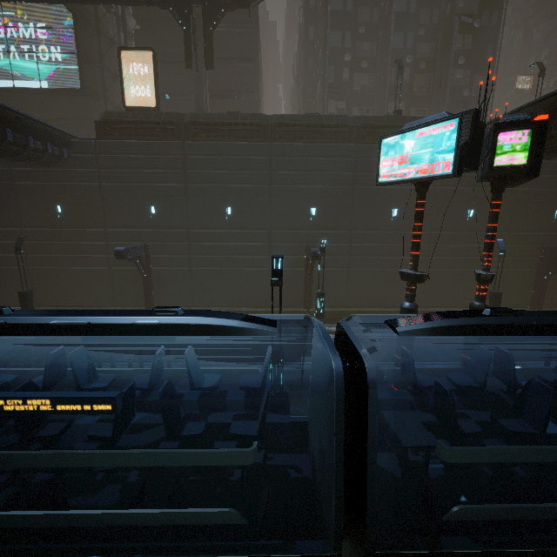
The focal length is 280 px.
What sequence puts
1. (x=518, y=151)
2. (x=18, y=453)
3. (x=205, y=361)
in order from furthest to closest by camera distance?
(x=205, y=361) → (x=518, y=151) → (x=18, y=453)

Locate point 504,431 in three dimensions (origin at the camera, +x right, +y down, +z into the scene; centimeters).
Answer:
(352, 238, 434)

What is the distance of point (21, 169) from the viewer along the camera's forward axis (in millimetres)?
19250

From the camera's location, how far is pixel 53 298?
70.1 ft

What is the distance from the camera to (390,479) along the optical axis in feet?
19.2

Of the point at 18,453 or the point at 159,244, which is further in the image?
the point at 159,244

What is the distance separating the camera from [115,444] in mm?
4320

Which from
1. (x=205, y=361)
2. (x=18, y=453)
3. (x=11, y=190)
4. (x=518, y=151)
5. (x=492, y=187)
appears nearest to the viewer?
(x=18, y=453)

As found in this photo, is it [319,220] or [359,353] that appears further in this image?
[319,220]

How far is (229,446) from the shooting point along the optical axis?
4.29 meters

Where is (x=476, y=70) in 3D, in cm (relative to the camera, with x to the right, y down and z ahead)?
(2047, -2155, 2880)

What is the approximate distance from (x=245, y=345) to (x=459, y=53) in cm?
3423

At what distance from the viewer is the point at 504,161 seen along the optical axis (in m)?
7.59

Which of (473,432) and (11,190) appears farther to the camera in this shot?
(11,190)

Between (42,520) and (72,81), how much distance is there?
121 feet

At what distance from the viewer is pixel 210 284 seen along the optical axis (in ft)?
70.2

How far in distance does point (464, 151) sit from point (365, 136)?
561 inches

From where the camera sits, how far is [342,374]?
12.6 feet

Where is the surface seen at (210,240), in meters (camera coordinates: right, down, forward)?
(-5.03, -2.79, 20.52)

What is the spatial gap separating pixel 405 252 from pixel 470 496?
17700mm

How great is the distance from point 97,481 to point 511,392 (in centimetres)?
870

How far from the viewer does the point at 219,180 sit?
1967 cm

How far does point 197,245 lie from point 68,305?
36.7ft
